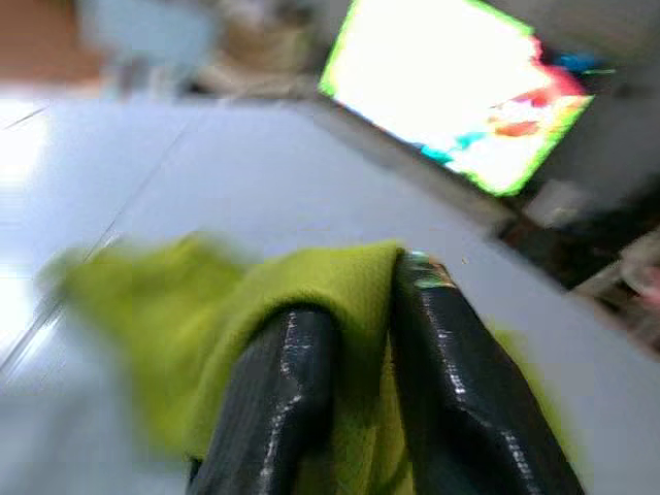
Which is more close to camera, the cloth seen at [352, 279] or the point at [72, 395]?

The cloth seen at [352, 279]

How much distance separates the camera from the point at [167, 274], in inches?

11 inches

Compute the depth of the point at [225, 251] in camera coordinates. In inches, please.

12 inches

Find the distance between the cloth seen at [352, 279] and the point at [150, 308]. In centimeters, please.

21 centimeters

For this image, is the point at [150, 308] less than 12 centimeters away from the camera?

No

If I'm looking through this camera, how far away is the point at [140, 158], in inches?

14 inches

